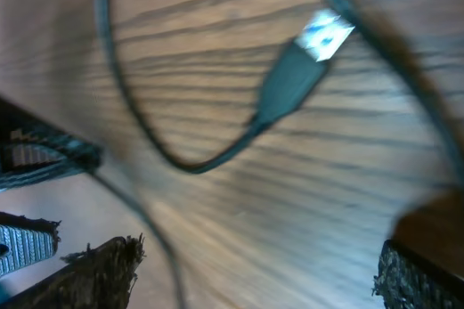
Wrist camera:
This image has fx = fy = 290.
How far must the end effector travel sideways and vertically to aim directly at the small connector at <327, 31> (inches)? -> right: 0.9 inches, then up: 2.6 inches
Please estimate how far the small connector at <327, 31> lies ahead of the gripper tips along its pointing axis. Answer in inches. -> about 1.1 inches
